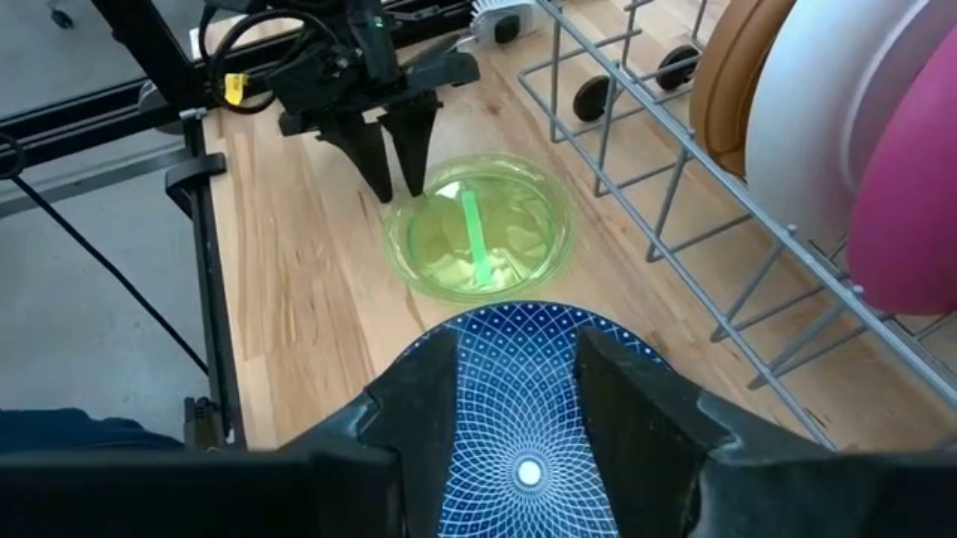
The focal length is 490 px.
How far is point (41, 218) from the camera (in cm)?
153.6
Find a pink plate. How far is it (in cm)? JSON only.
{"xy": [902, 247], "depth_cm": 23.0}
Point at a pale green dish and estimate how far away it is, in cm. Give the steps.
Location: (480, 233)
Opposite edges: (386, 227), (571, 227)
Span in pixels = 571 − 386 = 185 px
Actual span ≈ 15.6 cm
Depth = focal length × actual span / span in pixels = 490 × 15.6 / 185 = 41.3 cm
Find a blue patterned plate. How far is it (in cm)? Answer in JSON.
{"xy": [524, 486], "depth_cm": 28.4}
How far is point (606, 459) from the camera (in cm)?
9.0
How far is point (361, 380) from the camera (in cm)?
33.9
